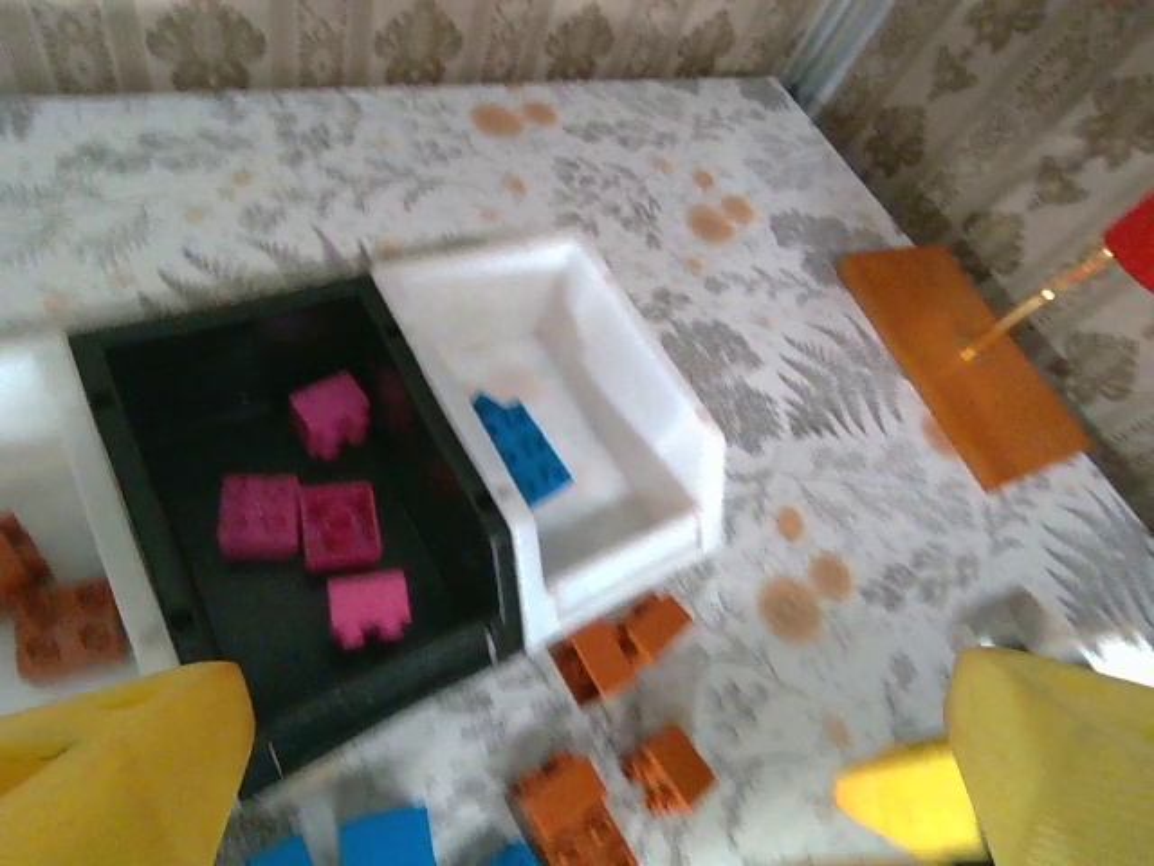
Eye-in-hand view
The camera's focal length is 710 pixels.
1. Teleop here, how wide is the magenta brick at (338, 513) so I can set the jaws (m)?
Roughly 0.032 meters.
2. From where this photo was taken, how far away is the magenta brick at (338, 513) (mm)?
Roughly 315 millimeters.
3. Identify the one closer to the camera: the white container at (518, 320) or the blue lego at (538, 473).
The blue lego.
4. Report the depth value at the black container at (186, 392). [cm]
Roughly 30.9 centimeters.
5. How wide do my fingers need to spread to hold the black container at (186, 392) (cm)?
Roughly 11.8 centimeters.
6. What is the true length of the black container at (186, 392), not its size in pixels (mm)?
Roughly 177 millimeters.
